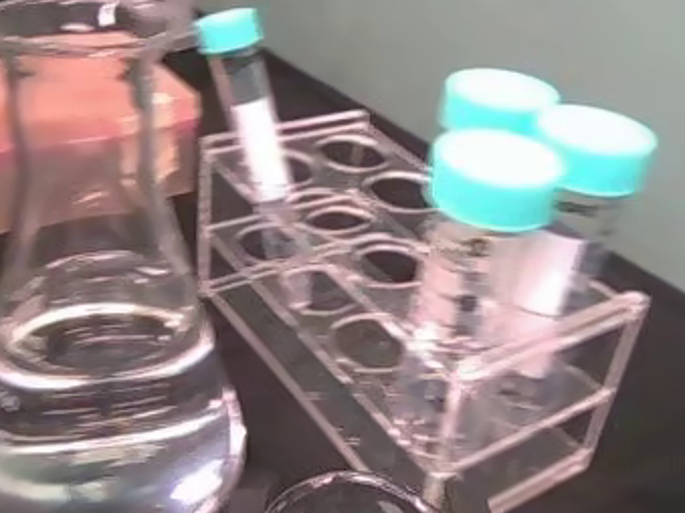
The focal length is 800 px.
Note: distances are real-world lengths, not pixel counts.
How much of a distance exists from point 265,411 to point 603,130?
0.154m

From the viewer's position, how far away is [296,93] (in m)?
0.555

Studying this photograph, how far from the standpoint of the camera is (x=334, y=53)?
44.73 inches

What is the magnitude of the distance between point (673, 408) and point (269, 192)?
7.13 inches

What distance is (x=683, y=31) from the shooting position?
0.720 metres

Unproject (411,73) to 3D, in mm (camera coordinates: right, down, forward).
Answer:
(88, -235, 1020)

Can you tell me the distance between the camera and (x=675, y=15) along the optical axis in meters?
0.722

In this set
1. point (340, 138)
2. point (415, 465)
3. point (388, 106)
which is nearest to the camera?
point (415, 465)

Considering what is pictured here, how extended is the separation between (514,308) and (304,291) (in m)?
0.107

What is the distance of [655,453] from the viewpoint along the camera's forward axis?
29.8cm

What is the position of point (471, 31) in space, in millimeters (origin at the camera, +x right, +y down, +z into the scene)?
(149, -260, 917)

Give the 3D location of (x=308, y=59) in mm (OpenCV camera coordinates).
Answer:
(-52, -296, 1189)

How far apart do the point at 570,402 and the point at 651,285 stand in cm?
15.4

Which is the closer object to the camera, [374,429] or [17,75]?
[17,75]

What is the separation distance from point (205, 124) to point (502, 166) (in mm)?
328

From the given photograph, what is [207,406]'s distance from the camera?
0.764ft

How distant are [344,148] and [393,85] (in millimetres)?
731

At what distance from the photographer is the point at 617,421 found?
310 millimetres

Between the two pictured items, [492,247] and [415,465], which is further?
[415,465]

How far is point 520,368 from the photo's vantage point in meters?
0.248

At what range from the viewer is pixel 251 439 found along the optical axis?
0.922 feet

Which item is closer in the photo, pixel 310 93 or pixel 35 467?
pixel 35 467

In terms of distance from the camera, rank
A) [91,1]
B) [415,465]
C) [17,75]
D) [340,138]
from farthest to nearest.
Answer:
[340,138] > [415,465] > [91,1] > [17,75]
